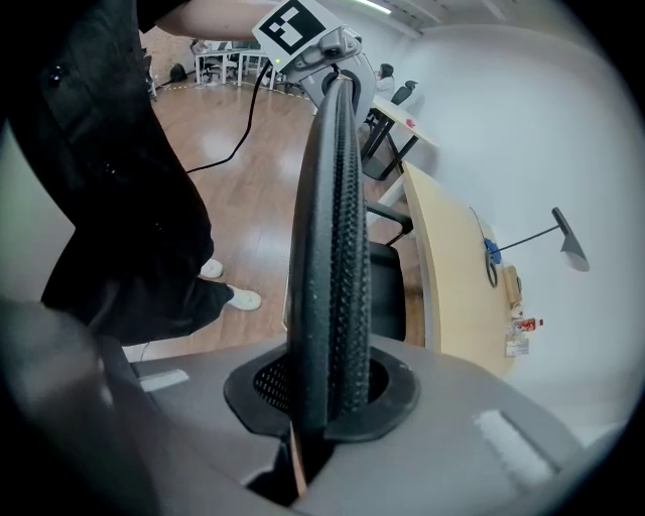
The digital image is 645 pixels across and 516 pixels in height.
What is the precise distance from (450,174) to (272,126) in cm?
219.8

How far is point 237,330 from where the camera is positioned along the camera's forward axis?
2.582 ft

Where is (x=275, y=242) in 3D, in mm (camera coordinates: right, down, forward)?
(-352, -80, 1062)

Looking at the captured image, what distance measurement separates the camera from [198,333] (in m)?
0.696

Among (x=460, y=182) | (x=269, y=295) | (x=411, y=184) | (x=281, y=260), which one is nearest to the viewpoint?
(x=411, y=184)

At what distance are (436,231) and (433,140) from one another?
1484 mm

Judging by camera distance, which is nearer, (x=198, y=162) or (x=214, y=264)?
(x=214, y=264)

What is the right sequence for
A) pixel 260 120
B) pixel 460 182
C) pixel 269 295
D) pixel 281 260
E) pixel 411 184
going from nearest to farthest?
1. pixel 411 184
2. pixel 269 295
3. pixel 281 260
4. pixel 460 182
5. pixel 260 120

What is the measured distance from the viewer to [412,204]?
52.2 cm

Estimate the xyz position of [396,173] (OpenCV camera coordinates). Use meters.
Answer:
(1.086, -1.204, 2.018)

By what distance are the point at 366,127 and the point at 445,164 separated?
6.190 feet

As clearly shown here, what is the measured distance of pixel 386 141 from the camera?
2443 millimetres

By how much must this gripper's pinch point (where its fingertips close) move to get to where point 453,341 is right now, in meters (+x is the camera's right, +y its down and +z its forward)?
(0.373, 0.198, 0.214)

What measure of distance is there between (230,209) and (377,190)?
1565 millimetres

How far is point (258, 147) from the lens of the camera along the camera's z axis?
1.342 m

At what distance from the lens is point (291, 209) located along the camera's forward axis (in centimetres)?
120.3

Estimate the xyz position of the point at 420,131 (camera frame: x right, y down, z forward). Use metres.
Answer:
(0.928, -1.179, 1.083)

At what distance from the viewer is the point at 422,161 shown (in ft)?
5.473

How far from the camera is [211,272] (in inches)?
32.19

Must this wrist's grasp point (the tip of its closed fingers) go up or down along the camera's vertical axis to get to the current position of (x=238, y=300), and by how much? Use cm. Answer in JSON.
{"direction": "down", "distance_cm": 22.8}

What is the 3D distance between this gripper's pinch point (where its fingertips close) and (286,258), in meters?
0.979

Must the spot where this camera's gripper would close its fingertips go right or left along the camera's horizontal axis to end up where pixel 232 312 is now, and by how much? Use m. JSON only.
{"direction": "left", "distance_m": 0.558}

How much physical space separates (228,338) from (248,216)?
84.8 centimetres

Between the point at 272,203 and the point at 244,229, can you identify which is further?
the point at 272,203

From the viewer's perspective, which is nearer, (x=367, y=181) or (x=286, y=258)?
(x=286, y=258)

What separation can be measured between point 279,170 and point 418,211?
50.86 inches

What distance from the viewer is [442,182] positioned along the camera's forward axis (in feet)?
4.464
